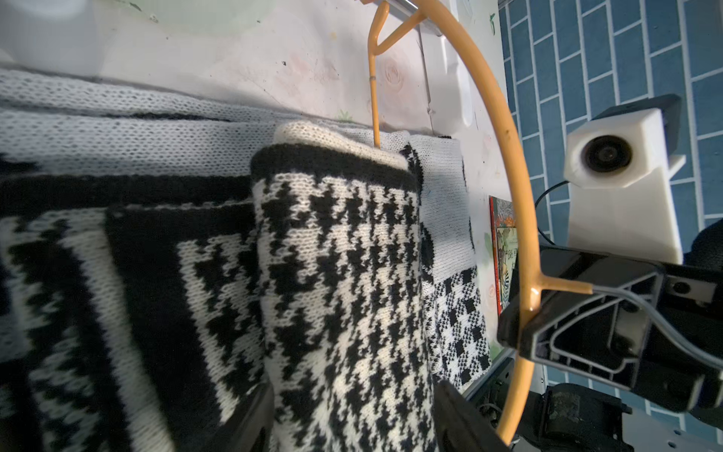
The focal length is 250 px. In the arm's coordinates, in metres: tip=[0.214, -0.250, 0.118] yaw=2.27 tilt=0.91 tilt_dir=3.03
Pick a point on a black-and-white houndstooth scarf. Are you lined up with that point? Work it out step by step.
Black-and-white houndstooth scarf: at (199, 269)
Where the gripper would land if lowered vertically: (330, 365)
Error right in the image ≈ -0.038 m
Error up in the image ≈ 0.039 m
Image right, in the arm's axes = (cos(yaw), sin(yaw)) = (cos(2.27), sin(2.27)) = (-0.644, 0.765)
Image up, in the arm's axes = (-sin(yaw), cos(yaw)) = (-0.765, -0.644)
Move = error right × image right + error up × image up = -0.038 × (-0.644, 0.765) + 0.039 × (-0.765, -0.644) = (-0.005, -0.054) m
Goal = tip + move = (0.214, -0.250) + (-0.005, -0.054) = (0.209, -0.304) m
Distance to move = √((-0.005)² + (-0.054)²) = 0.054 m
Lined up (within 0.02 m)? 0.054 ≥ 0.02, so no
